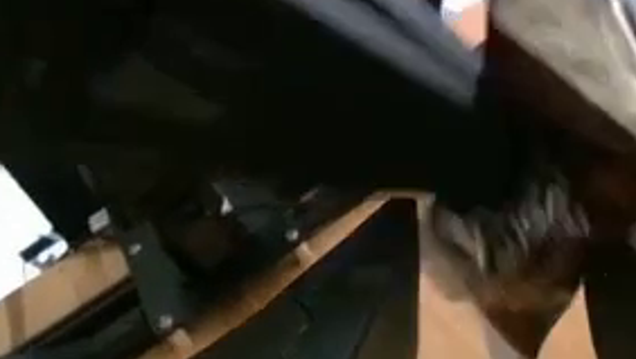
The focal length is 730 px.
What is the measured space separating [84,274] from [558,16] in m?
0.65

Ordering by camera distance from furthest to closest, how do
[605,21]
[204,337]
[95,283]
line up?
[95,283]
[204,337]
[605,21]

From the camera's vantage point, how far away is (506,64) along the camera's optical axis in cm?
8.7

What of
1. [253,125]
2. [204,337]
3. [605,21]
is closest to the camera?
[605,21]

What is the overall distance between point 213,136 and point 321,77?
2.0cm

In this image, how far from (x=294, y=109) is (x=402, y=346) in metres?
0.04

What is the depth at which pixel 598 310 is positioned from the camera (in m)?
0.09

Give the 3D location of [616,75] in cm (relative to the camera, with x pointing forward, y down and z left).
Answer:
(7.9, -1.2, -3.4)

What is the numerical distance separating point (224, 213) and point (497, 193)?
1.621 feet

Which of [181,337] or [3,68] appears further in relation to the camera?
[181,337]

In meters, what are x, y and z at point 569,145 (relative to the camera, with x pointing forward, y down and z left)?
(0.085, -0.004, -0.030)

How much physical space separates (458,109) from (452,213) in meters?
0.02

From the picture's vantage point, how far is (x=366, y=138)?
9.9 cm

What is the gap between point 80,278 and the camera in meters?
0.69

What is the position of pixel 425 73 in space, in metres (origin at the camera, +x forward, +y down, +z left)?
(0.093, -0.014, -0.014)

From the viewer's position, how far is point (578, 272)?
0.09 meters

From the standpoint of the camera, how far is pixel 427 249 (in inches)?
4.19

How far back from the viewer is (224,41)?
0.349 ft

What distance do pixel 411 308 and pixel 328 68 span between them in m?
0.03

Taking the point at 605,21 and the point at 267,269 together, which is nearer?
the point at 605,21

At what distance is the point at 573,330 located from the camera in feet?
1.40

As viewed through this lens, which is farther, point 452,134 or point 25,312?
point 25,312

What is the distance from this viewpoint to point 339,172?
10.3 cm
